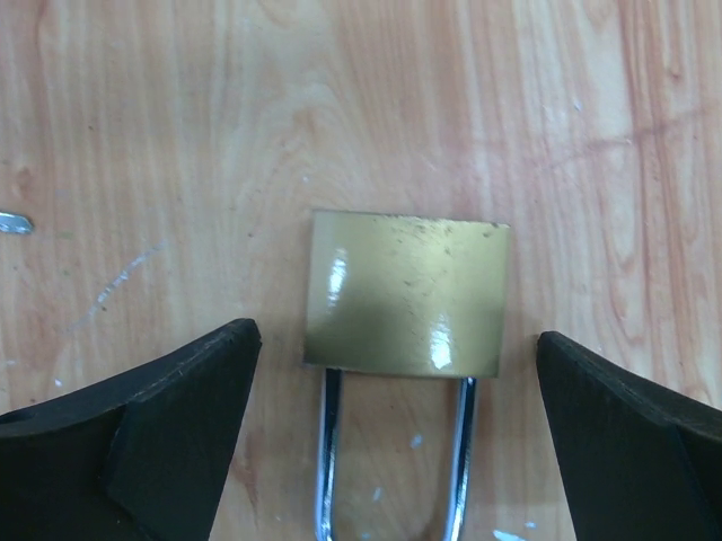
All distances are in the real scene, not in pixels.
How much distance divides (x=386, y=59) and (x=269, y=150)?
1.83 inches

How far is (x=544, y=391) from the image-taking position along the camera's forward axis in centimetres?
13.8

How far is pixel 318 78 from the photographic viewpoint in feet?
0.505

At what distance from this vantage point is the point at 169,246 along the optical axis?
15.8cm

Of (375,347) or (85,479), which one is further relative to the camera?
(375,347)

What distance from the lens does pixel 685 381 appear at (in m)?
0.147

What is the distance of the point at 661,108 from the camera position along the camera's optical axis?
0.146m

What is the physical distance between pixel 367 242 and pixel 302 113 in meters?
0.048

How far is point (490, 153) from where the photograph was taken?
0.493 ft

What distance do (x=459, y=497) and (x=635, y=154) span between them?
0.122 metres

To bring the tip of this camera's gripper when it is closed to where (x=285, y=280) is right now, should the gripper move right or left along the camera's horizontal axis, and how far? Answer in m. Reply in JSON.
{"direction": "left", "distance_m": 0.034}

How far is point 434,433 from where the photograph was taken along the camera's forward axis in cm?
15.2

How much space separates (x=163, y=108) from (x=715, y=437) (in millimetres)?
164

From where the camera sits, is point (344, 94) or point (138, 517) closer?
point (138, 517)

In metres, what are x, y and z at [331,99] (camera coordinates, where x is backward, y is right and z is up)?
(-0.154, -0.009, 0.053)

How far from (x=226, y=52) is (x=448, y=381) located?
0.409 feet

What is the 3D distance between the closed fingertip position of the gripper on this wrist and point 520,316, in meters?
0.040

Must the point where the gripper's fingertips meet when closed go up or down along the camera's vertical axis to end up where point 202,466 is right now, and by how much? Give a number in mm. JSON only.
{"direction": "down", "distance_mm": 26}

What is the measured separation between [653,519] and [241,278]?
123mm

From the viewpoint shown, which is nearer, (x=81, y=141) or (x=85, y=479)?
(x=85, y=479)

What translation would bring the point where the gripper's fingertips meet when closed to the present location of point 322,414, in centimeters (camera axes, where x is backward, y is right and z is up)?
(-0.6, -2.3, -2.5)

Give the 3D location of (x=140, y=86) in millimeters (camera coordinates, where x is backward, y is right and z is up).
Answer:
(-158, -69, 58)

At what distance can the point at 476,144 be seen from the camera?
15.1cm

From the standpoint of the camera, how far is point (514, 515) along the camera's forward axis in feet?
0.495

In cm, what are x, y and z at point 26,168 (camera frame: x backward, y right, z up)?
(-16.0, -10.5, 3.2)
